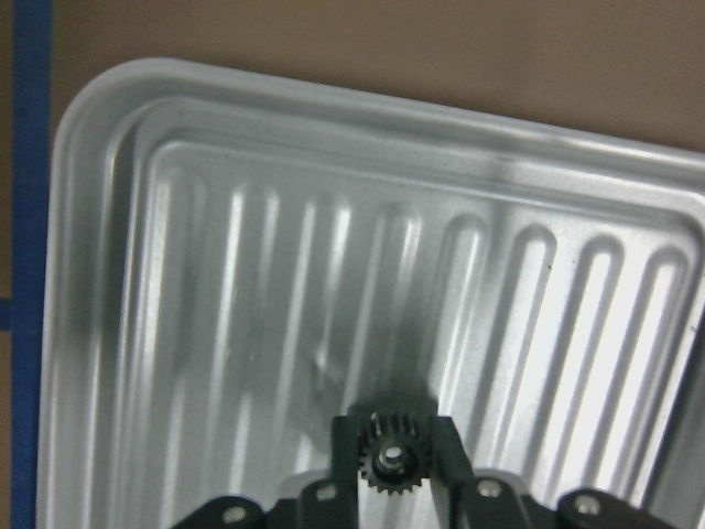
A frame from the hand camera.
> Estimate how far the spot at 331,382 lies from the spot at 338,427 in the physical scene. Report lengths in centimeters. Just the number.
1.7
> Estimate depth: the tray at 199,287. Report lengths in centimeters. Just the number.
14.9
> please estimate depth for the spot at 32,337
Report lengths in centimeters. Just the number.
15.1
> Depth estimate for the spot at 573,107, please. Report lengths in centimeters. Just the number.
14.2
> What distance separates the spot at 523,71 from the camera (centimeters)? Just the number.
14.0
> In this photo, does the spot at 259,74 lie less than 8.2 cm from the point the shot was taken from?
No
